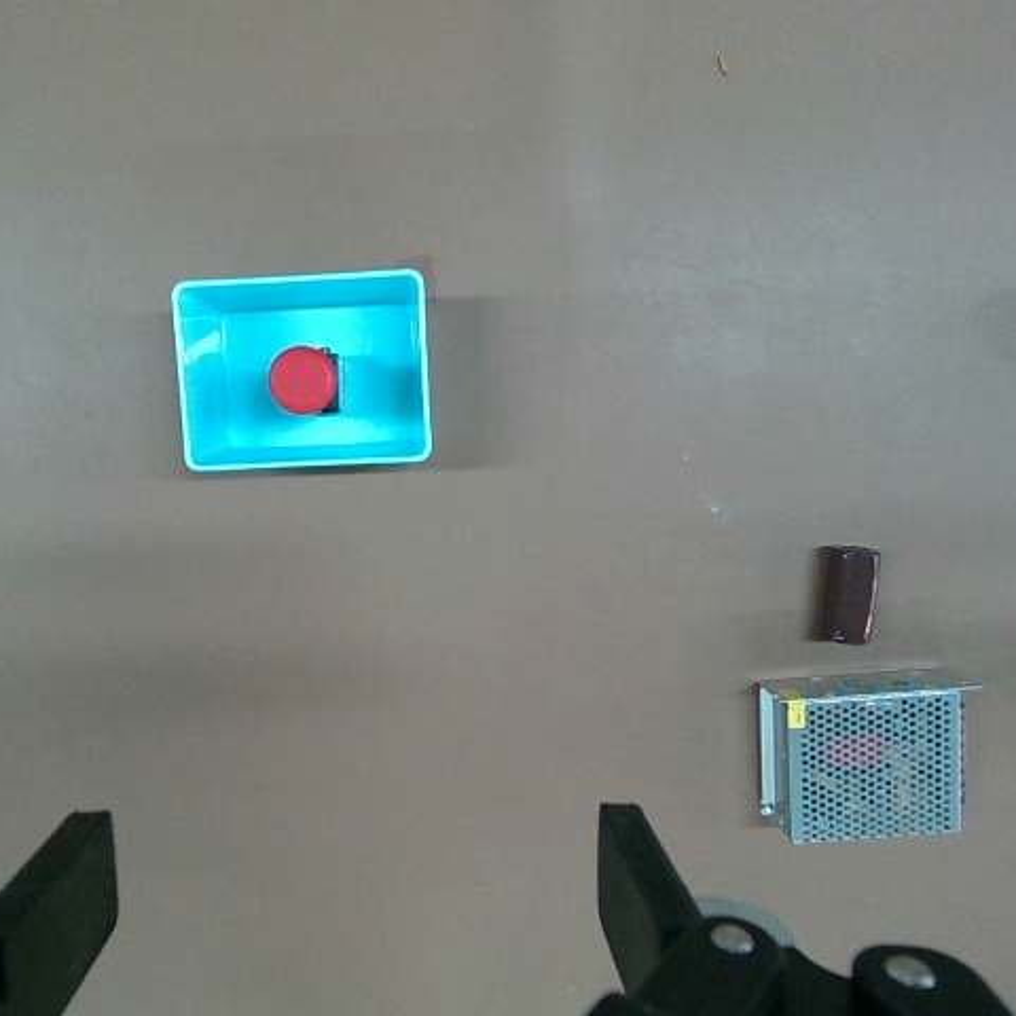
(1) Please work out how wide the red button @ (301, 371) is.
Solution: 3.7 centimetres or so.
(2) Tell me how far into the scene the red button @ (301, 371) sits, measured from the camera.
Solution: Approximately 46.1 centimetres.
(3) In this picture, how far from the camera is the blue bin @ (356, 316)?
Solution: The depth is 53.3 centimetres.
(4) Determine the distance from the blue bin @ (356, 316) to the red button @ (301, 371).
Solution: About 9.1 centimetres.
